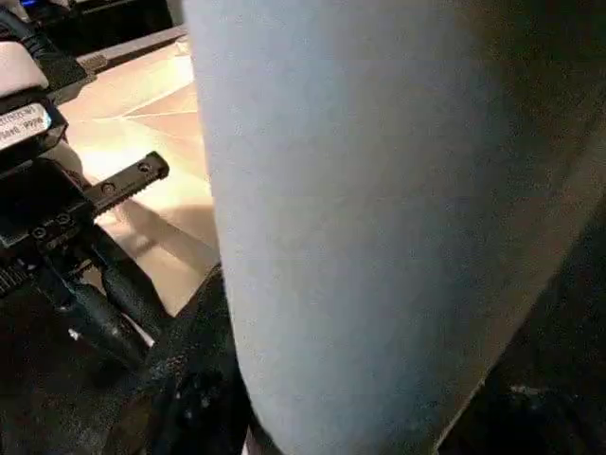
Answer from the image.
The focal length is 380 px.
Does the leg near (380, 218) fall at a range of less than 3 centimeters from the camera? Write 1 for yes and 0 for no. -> 0
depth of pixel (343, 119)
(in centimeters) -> 3.9 centimeters
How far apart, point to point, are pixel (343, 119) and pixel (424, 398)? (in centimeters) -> 4.9 centimeters
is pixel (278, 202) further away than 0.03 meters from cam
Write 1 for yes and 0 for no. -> 1
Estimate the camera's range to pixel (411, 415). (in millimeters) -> 66 millimeters
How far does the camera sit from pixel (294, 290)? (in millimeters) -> 53 millimeters
